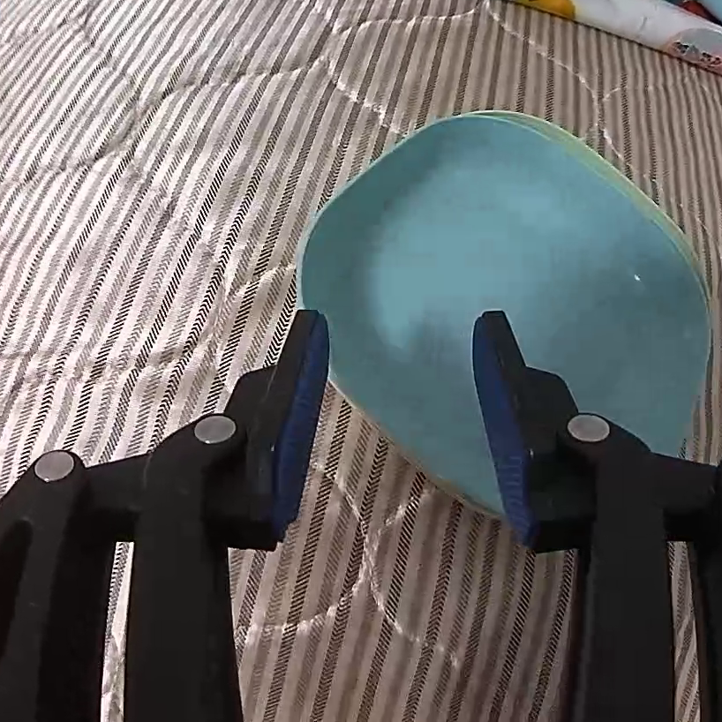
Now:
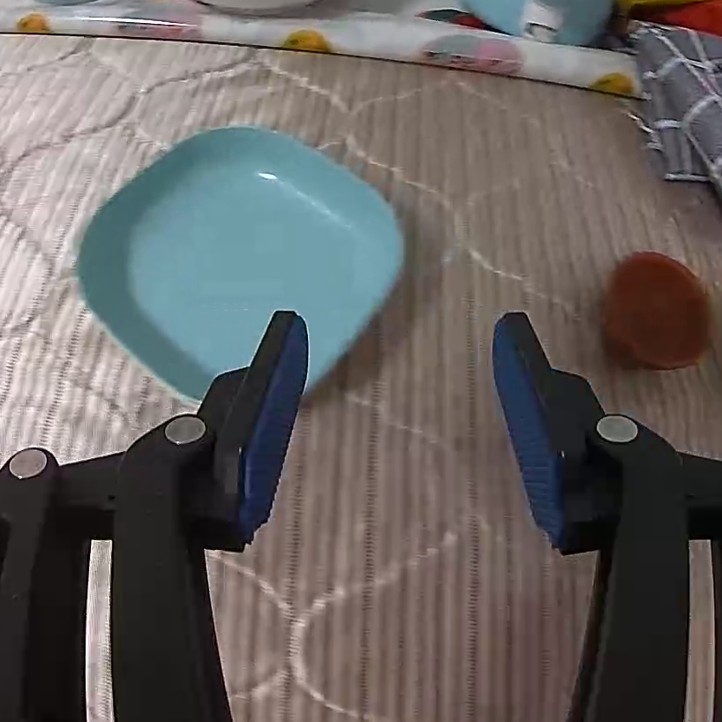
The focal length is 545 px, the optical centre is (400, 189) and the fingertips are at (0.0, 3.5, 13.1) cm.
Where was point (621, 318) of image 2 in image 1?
out of view
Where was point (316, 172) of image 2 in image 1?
[605, 185]
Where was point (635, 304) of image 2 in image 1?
out of view
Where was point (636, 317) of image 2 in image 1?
out of view
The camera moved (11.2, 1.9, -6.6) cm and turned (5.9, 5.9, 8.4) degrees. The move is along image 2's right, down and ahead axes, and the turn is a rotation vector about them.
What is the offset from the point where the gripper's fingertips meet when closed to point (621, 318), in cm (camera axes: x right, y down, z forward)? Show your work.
Same point in image 1: out of view, so can't triangulate
Estimated depth ≈ 26.8 cm
Right of the camera ≈ 11.8 cm
Down from the camera ≈ 6.9 cm
From the fingertips = (right, down, depth) - fingertips = (11.8, 6.9, 26.8) - (0.0, 3.5, 13.1) = (11.8, 3.4, 13.7) cm
Would closing now pinch that exact spot? no
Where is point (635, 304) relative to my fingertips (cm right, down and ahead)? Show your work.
Same point in image 1: out of view, so can't triangulate
Estimated depth ≈ 28.3 cm
Right of the camera ≈ 13.3 cm
Down from the camera ≈ 6.5 cm
From the fingertips = (right, down, depth) - fingertips = (13.3, 6.5, 28.3) - (0.0, 3.5, 13.1) = (13.3, 3.0, 15.2) cm
Would closing now pinch that exact spot? no
